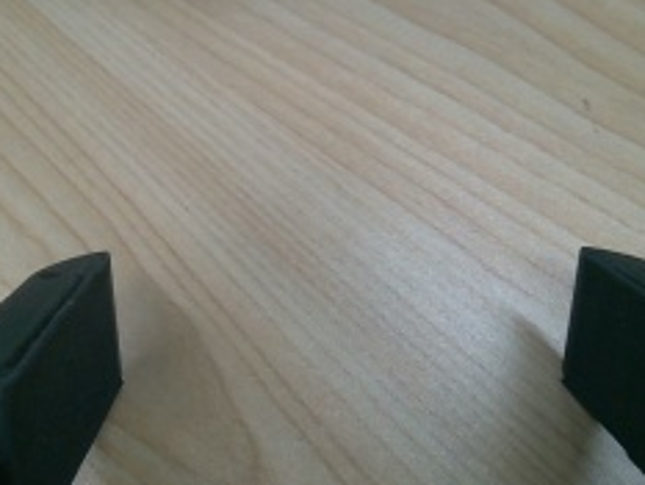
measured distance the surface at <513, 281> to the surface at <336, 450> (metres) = 0.05
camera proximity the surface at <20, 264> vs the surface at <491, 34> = surface at <20, 264>
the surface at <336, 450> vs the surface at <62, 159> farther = surface at <62, 159>
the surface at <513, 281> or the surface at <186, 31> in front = surface at <513, 281>
